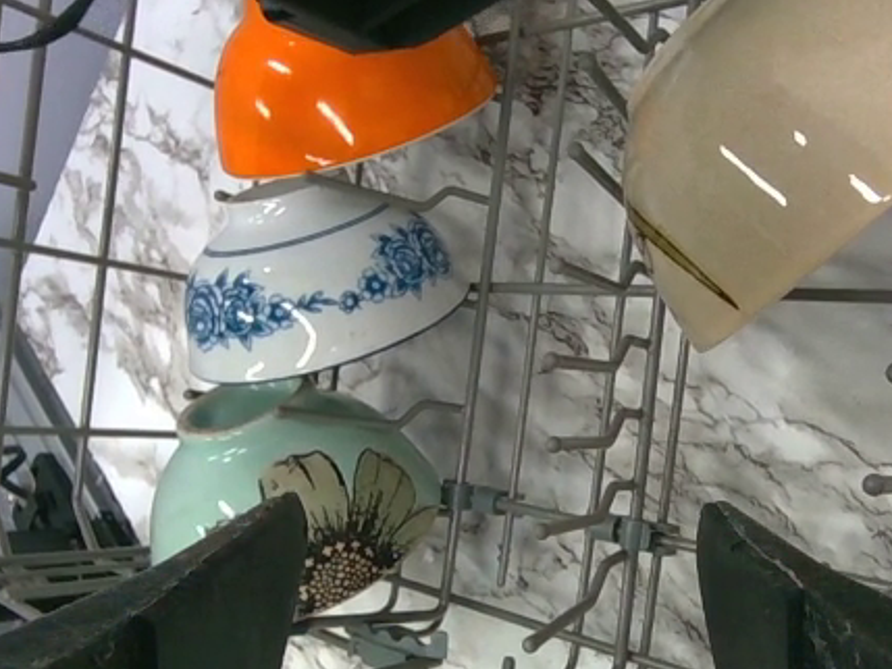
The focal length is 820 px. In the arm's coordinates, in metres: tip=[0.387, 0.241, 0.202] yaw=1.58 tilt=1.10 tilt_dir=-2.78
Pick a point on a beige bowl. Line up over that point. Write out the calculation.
Beige bowl: pixel (851, 55)
Spot straight below the gripper: (799, 512)
Offset right in the image ≈ 0.057 m
Offset up in the image ≈ 0.093 m
Image right, in the arm's axes = (cos(yaw), sin(yaw)) = (cos(1.58), sin(1.58)) = (-0.009, 1.000)
Image up, in the arm's axes = (-sin(yaw), cos(yaw)) = (-1.000, -0.009)
Move = offset right · image right + offset up · image up = 0.057 · (-0.009, 1.000) + 0.093 · (-1.000, -0.009) = (-0.094, 0.056) m
Target = tip + move = (0.387, 0.241) + (-0.094, 0.056) = (0.293, 0.297) m
Distance to move = √((-0.094)² + 0.056²) = 0.109 m
Lined up to begin with (within 0.02 m)? 0.109 ≥ 0.02, so no
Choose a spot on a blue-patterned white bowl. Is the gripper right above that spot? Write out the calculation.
Blue-patterned white bowl: pixel (321, 273)
Spot straight below the gripper: (799, 512)
Offset right in the image ≈ -0.127 m
Offset up in the image ≈ 0.086 m
Image right, in the arm's axes = (cos(yaw), sin(yaw)) = (cos(1.58), sin(1.58)) = (-0.009, 1.000)
Image up, in the arm's axes = (-sin(yaw), cos(yaw)) = (-1.000, -0.009)
Move = offset right · image right + offset up · image up = -0.127 · (-0.009, 1.000) + 0.086 · (-1.000, -0.009) = (-0.085, -0.128) m
Target = tip + move = (0.387, 0.241) + (-0.085, -0.128) = (0.302, 0.113) m
Distance to move = √((-0.085)² + (-0.128)²) = 0.154 m
Lined up (within 0.02 m)? 0.154 ≥ 0.02, so no
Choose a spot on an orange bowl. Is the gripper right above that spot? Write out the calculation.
Orange bowl: pixel (302, 104)
Spot straight below the gripper: (799, 512)
Offset right in the image ≈ -0.130 m
Offset up in the image ≈ 0.146 m
Image right, in the arm's axes = (cos(yaw), sin(yaw)) = (cos(1.58), sin(1.58)) = (-0.009, 1.000)
Image up, in the arm's axes = (-sin(yaw), cos(yaw)) = (-1.000, -0.009)
Move = offset right · image right + offset up · image up = -0.130 · (-0.009, 1.000) + 0.146 · (-1.000, -0.009) = (-0.145, -0.131) m
Target = tip + move = (0.387, 0.241) + (-0.145, -0.131) = (0.242, 0.110) m
Distance to move = √((-0.145)² + (-0.131)²) = 0.195 m
Lined up (within 0.02 m)? 0.195 ≥ 0.02, so no
